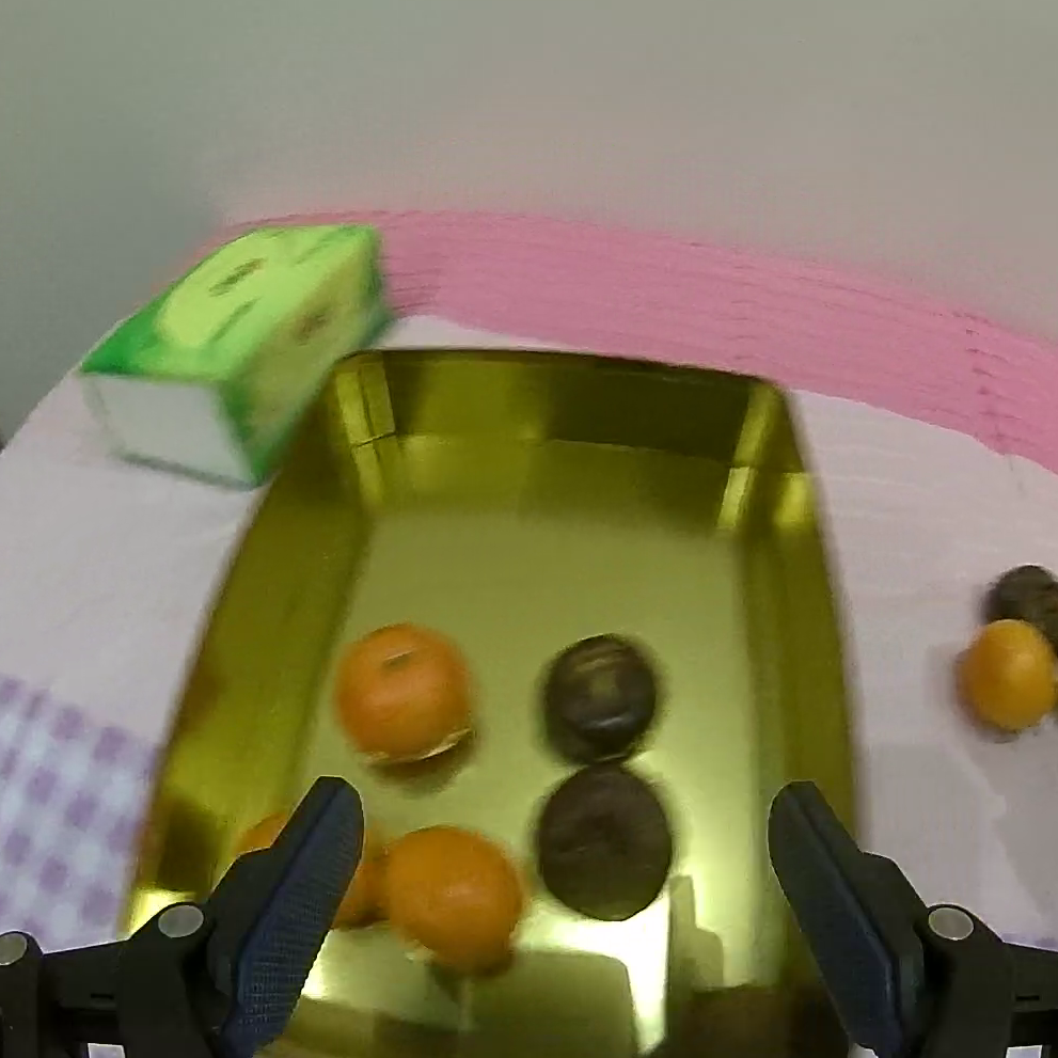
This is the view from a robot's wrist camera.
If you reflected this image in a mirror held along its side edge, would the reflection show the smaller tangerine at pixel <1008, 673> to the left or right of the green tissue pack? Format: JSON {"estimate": "left"}
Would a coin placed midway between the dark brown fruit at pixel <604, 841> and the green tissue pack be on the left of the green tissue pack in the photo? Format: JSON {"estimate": "no"}
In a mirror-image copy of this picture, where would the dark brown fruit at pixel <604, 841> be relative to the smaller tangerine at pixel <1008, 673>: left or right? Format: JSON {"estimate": "right"}
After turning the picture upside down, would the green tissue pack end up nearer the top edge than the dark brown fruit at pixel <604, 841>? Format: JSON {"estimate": "no"}
